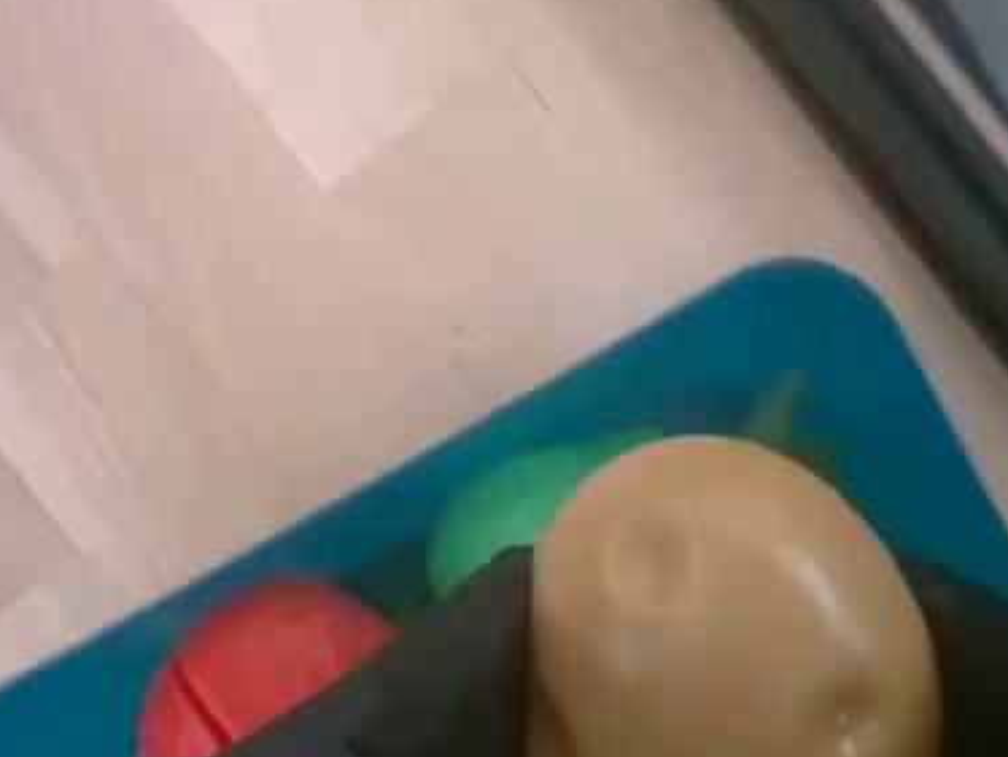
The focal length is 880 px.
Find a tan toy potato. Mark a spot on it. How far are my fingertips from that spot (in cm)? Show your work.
Where the fingertips would meet: at (702, 610), depth ~ 10.9 cm
Tan toy potato: at (737, 672), depth ~ 7.7 cm
Forward = object depth - fingertip depth = 7.7 - 10.9 = -3.2 cm
Right of the fingertips ~ 0.0 cm
Down from the fingertips ~ 0.0 cm
Total distance = sqrt(forward**2 + right**2 + down**2) = sqrt((-3.2)**2 + 0.0**2 + 0.0**2) = 3.2 cm
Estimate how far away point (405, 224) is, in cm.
20.7
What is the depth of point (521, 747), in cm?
9.4
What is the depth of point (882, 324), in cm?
14.3
